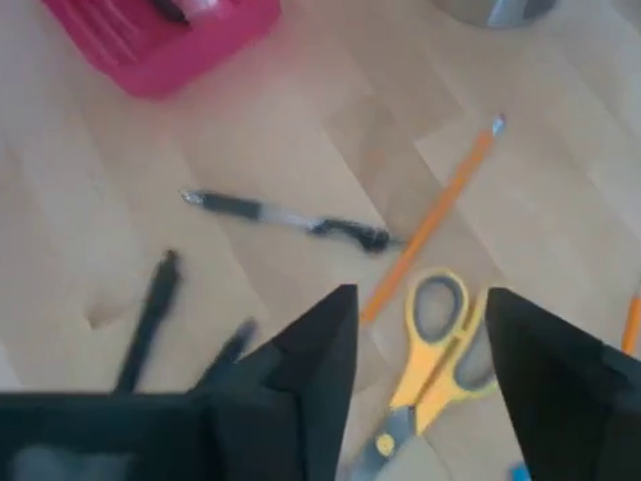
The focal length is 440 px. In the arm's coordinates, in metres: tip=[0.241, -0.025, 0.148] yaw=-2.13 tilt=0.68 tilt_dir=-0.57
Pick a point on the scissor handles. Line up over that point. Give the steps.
Scissor handles: pixel (434, 333)
Where the gripper would land: (401, 350)
Offset right in the picture ~ 0.018 m
Offset up in the picture ~ 0.009 m
Picture right, in the arm's axes = (cos(yaw), sin(yaw)) = (cos(-2.13), sin(-2.13)) = (-0.531, -0.848)
Picture up, in the arm's axes = (-sin(yaw), cos(yaw)) = (0.848, -0.531)
Move = offset right * picture right + offset up * picture up = 0.018 * (-0.531, -0.848) + 0.009 * (0.848, -0.531) = (-0.002, -0.020) m
New position = tip + move = (0.241, -0.025) + (-0.002, -0.020) = (0.239, -0.045) m
Distance to move = sqrt((-0.002)**2 + (-0.020)**2) = 0.02010 m
Lined up before the move (within 0.02 m)? 0.02010 >= 0.02, so no
